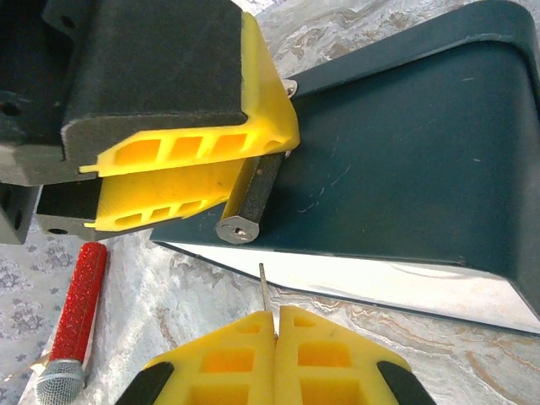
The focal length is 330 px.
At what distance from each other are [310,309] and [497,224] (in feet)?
0.609

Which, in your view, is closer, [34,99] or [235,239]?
[34,99]

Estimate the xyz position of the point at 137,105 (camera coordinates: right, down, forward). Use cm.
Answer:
(-2.6, -1.9, 6.4)

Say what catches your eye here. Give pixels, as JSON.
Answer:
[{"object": "key", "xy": [263, 289]}]

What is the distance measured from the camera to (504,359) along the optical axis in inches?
6.13

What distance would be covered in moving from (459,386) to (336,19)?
384 mm

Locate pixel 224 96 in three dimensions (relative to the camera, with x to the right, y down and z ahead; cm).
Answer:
(-1.1, -2.4, 7.6)

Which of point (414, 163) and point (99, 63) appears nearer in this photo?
point (99, 63)

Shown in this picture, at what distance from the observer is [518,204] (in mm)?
72

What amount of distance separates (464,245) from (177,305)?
1.073 ft

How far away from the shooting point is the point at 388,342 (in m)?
0.194

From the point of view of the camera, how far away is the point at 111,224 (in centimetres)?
11.0

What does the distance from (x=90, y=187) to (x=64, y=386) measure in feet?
1.281

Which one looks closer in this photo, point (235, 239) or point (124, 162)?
point (124, 162)

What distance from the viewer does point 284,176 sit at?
120mm

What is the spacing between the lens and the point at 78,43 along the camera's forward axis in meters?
0.069

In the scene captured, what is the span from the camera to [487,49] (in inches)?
3.35

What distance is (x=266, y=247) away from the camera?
112 millimetres
